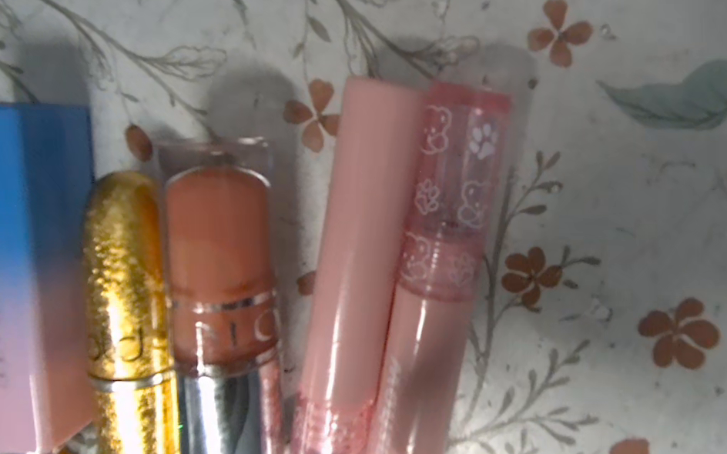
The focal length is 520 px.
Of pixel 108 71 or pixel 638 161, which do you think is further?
pixel 108 71

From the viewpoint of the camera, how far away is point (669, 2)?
94 millimetres

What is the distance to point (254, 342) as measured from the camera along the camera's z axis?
115 mm

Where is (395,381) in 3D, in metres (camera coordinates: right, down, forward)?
(0.008, 0.030, 0.110)

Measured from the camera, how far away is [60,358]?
127 millimetres

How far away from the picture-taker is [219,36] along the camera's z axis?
12.0cm

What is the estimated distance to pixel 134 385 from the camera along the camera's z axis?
12.2cm

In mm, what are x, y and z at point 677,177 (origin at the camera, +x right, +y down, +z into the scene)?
(67, -10, 100)

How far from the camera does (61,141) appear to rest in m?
0.124

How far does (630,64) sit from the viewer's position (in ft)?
0.322

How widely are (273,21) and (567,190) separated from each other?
0.237ft

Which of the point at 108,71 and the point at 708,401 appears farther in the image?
the point at 108,71

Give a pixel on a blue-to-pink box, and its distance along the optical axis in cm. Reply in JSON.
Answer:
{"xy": [8, 266], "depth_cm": 12.0}

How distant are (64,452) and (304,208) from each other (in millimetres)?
77

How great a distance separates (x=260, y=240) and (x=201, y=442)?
0.041 metres

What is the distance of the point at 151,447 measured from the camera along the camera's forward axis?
12.6 centimetres
